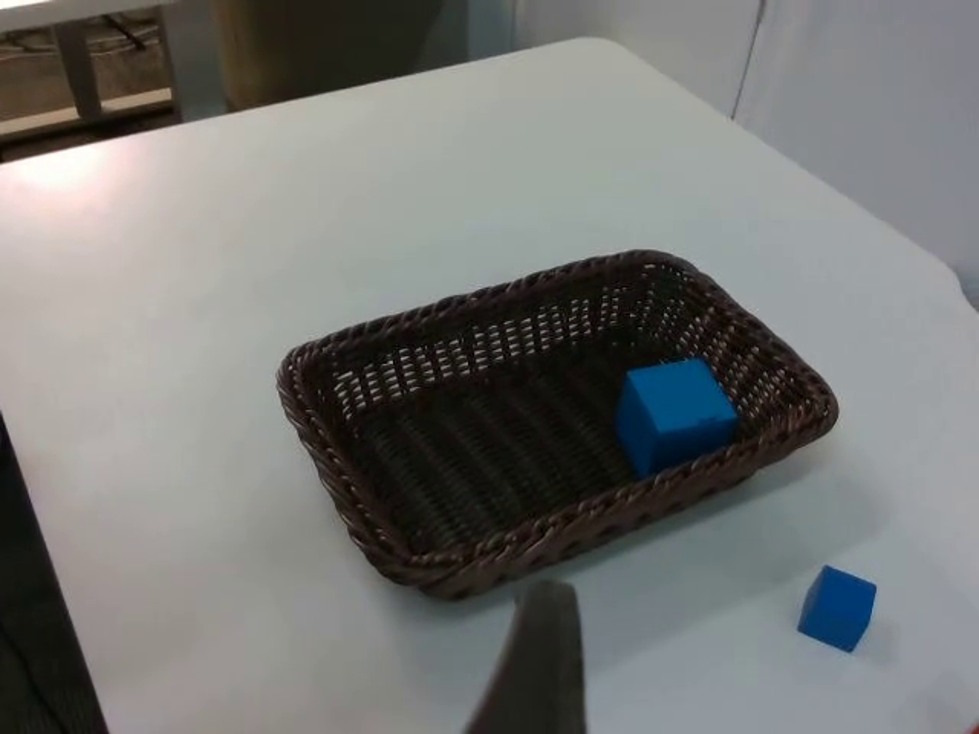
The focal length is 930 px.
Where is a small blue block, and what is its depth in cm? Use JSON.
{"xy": [840, 606], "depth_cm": 49.2}
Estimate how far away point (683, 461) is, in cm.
54.5
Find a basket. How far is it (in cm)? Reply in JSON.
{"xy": [328, 442], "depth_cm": 49.6}
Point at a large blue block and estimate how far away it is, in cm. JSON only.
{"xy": [676, 413], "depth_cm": 53.2}
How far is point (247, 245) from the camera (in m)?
0.729
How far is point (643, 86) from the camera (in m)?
0.975
